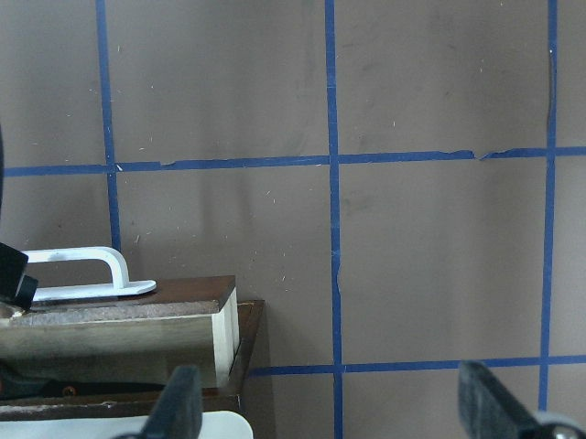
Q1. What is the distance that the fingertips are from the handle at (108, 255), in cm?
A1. Roughly 25.0 cm.

